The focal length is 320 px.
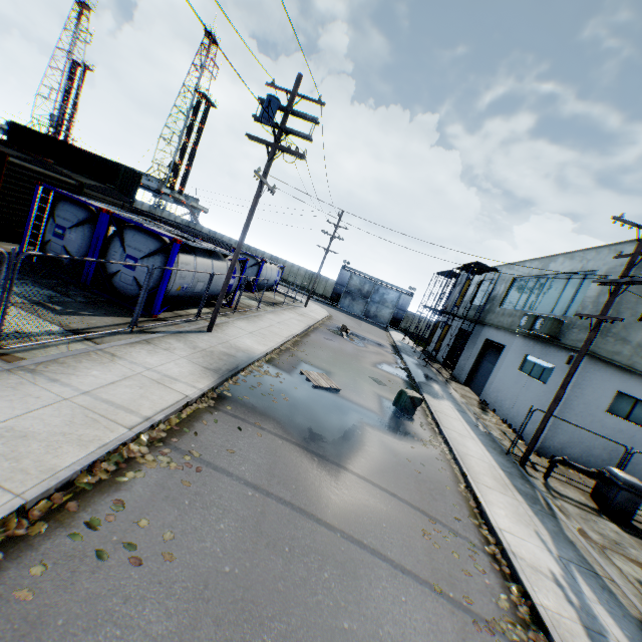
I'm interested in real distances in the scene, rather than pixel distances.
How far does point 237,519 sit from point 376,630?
2.42 m

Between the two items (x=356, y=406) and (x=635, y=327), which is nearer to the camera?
(x=356, y=406)

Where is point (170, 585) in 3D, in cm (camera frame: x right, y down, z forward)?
(-179, 314, 381)

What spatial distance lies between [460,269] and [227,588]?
2800 cm

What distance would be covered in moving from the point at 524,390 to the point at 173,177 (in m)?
66.1

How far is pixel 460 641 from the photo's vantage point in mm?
4574

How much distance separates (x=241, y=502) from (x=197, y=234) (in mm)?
25963

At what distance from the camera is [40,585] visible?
3338 mm

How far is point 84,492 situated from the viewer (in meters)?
4.51

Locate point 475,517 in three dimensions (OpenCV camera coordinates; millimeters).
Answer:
(3791, 4797, 7852)

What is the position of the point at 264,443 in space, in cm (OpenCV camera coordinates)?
(-129, 280, 731)

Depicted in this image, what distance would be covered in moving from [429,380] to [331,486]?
15.8 m

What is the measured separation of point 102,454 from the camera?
500cm

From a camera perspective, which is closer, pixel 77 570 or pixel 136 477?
pixel 77 570

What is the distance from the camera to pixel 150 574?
12.6 ft

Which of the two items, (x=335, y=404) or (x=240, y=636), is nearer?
(x=240, y=636)

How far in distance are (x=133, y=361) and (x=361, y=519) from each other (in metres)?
6.50

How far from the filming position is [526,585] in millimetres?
5918

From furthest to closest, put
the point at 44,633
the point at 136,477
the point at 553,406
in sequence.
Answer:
the point at 553,406, the point at 136,477, the point at 44,633

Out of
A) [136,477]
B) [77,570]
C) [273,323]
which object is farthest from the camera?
[273,323]

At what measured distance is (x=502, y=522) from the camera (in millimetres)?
7707

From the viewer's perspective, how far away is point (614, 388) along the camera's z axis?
13.5 meters

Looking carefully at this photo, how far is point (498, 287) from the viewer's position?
25.4 m
